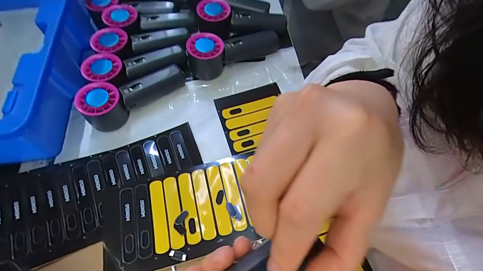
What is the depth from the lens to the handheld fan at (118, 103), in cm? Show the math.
Edge pixels: (74, 106), (184, 82)
True size across the line of sight ≈ 17.5 cm
Apparent size = √((184 − 74)² + (106 − 82)²) = 113 px
Focal length ≈ 260 px
Depth = focal length × true size ÷ apparent size = 260 × 17.5 ÷ 113 = 40.3 cm
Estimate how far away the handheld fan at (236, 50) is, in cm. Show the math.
Edge pixels: (186, 49), (278, 47)
True size across the line of sight ≈ 15.5 cm
Apparent size = √((278 − 186)² + (49 − 47)²) = 92 px
Depth = focal length × true size ÷ apparent size = 260 × 15.5 ÷ 92 = 43.8 cm
